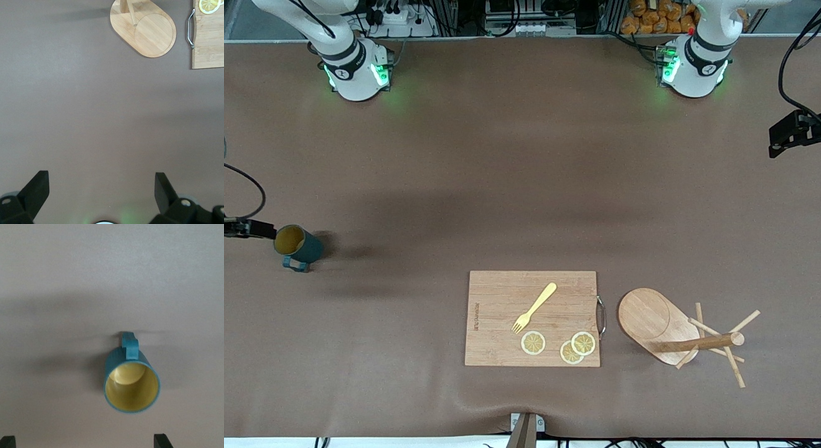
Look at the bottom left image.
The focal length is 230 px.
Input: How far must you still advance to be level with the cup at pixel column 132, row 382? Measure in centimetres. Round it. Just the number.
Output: 26
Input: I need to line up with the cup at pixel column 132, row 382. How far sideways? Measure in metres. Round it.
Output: right by 0.07
